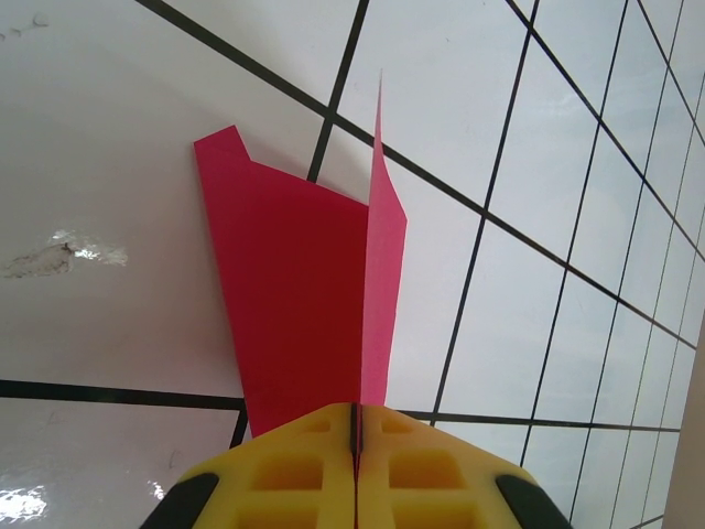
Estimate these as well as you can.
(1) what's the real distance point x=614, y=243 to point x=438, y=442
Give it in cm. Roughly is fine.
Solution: 31 cm
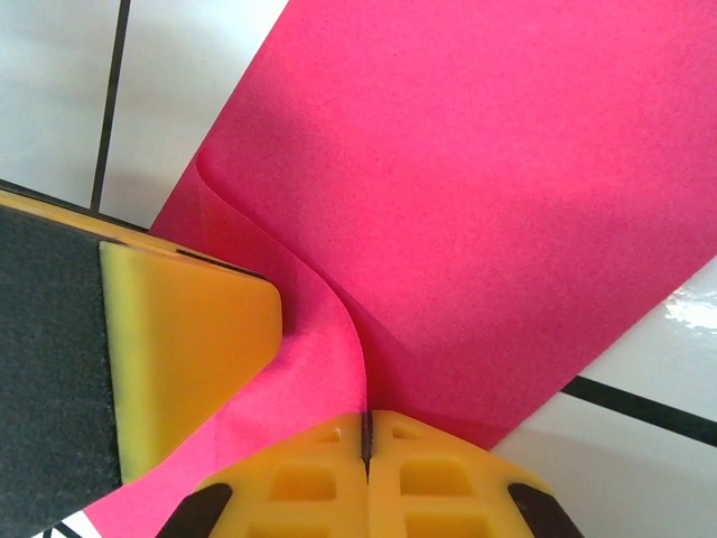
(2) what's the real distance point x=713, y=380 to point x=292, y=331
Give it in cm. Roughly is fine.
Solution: 8 cm
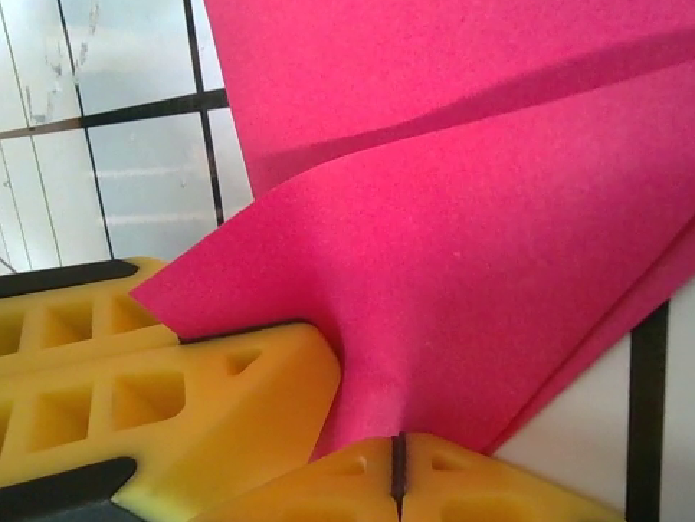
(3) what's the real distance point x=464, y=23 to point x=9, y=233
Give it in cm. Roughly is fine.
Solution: 45 cm
